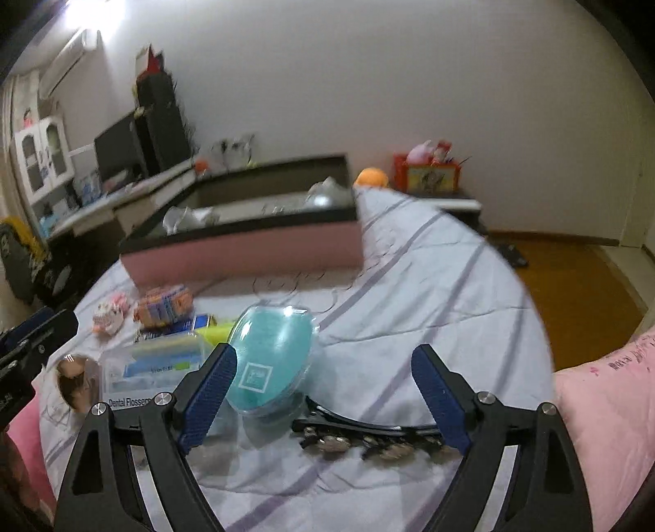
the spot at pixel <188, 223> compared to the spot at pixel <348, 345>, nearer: the spot at pixel <348, 345>
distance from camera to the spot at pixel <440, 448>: 0.10 m
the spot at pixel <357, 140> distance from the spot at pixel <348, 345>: 1.30 m
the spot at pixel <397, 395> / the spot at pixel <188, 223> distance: 0.26 m
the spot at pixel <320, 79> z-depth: 0.98 m
